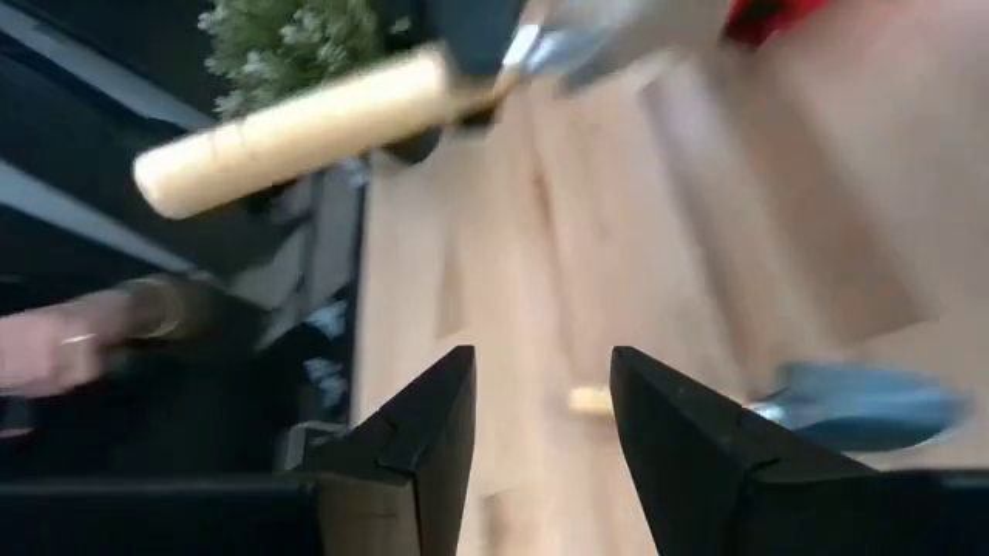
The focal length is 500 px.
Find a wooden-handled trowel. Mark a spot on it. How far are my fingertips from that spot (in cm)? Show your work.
Where the fingertips would meet: at (553, 362), depth ~ 10.9 cm
Wooden-handled trowel: at (365, 110), depth ~ 11.7 cm
Ahead = object depth - fingertip depth = 11.7 - 10.9 = 0.8 cm
Right of the fingertips ~ -4.3 cm
Down from the fingertips ~ -5.8 cm
Total distance = sqrt(ahead**2 + right**2 + down**2) = sqrt(0.8**2 + (-4.3)**2 + (-5.8)**2) = 7.3 cm
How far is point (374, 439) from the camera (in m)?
0.065
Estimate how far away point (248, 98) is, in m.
0.421
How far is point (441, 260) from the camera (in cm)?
45.2
